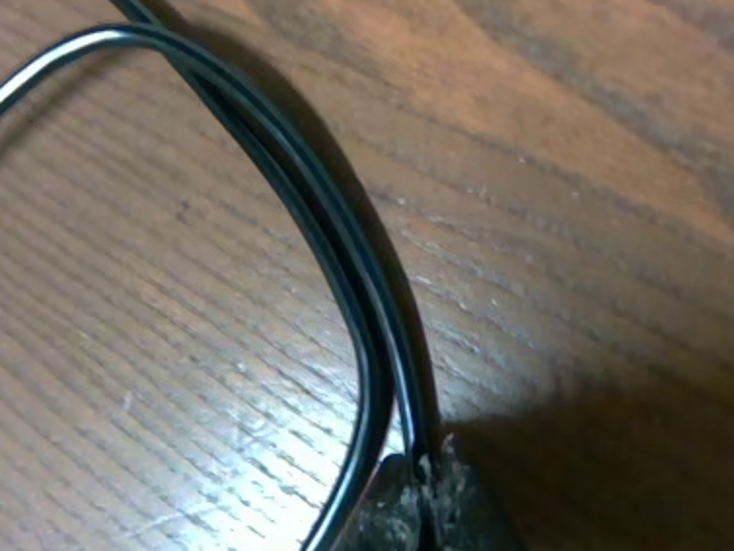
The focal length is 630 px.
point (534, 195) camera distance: 97 mm
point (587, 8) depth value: 97 mm
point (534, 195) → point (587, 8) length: 30 mm
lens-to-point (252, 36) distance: 117 mm
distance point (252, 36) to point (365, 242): 45 mm
